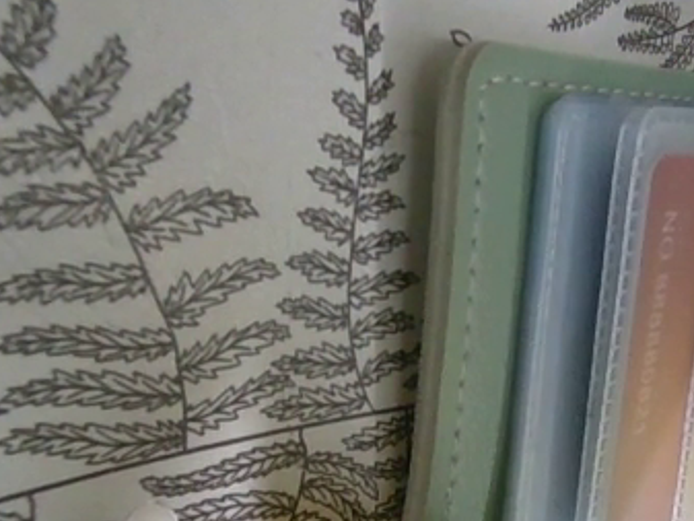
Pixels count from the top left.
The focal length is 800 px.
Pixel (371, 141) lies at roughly 8 cm from the camera.
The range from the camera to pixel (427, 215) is 8 cm.
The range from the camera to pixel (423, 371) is 9 cm.
